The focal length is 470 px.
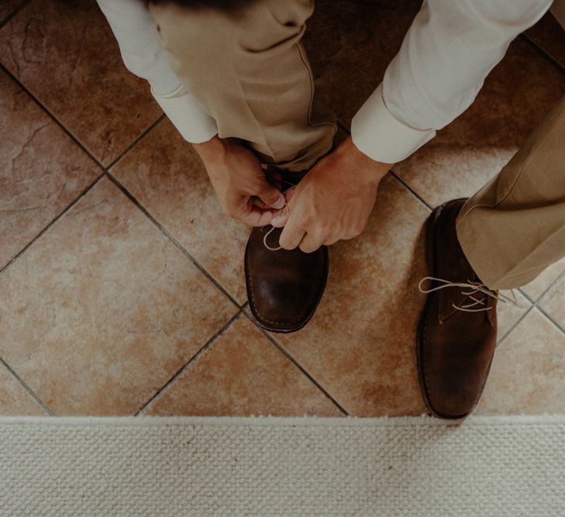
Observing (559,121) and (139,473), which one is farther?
(139,473)

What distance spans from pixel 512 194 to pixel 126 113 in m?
0.65

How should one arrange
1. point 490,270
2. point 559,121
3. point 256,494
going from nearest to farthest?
point 559,121, point 490,270, point 256,494

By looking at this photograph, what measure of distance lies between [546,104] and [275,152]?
55 centimetres

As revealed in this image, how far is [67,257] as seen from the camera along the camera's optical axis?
2.64 ft

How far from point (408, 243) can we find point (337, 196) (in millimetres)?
254

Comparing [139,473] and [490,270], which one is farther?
[139,473]

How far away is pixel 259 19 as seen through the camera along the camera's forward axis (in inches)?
15.9

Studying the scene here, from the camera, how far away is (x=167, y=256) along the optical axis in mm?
804

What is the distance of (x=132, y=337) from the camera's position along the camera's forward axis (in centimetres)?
79

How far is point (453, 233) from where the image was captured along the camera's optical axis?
0.73 m

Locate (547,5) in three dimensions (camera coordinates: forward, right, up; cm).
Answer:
(37, 21, 20)

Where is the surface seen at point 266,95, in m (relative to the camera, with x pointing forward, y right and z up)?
(0.49, -0.02, 0.17)

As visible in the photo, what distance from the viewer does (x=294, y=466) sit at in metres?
0.75

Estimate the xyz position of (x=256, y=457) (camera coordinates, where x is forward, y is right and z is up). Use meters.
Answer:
(0.75, -0.04, -0.32)

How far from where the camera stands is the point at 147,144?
829 mm

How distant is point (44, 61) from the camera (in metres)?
0.85

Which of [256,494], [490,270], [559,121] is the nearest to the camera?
[559,121]

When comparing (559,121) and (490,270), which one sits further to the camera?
(490,270)

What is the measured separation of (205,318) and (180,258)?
111 mm

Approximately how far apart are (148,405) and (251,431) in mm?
176

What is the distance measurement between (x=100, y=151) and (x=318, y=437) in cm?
62

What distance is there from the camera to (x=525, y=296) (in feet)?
2.58
